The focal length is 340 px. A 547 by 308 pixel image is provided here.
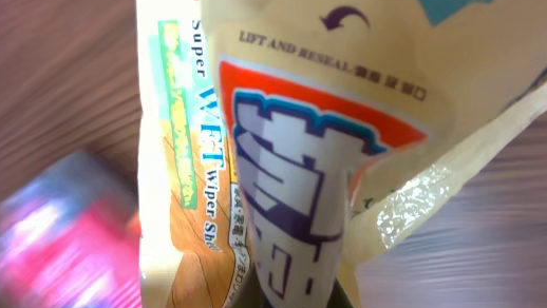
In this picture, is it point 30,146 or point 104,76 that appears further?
point 30,146

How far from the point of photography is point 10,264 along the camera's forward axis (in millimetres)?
257

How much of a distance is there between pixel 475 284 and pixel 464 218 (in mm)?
49

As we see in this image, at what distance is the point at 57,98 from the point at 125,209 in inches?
3.79

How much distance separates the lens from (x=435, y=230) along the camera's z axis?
0.631ft

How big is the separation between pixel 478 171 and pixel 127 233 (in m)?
0.203

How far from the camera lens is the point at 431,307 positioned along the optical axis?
0.726ft

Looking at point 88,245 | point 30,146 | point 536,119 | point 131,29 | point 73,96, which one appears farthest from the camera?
point 30,146

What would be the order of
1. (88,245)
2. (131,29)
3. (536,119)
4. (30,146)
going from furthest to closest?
(30,146) → (88,245) → (131,29) → (536,119)

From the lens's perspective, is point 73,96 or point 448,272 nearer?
point 448,272

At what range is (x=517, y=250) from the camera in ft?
0.592

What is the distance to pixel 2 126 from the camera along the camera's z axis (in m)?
0.284

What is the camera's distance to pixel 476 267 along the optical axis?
0.638 feet

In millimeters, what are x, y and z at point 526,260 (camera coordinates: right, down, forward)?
(138, 58, 181)

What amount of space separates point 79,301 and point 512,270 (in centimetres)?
27.5

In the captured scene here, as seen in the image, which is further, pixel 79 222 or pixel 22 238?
pixel 22 238

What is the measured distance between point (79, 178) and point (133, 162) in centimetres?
3.8

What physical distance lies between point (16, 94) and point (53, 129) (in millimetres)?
36

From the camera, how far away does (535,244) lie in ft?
0.574

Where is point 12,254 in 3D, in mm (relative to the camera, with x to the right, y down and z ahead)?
(-183, 70, 251)

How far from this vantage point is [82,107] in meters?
0.241

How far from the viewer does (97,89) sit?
9.01 inches

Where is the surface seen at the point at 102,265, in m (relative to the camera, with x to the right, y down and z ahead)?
(-0.106, 0.069, 0.221)
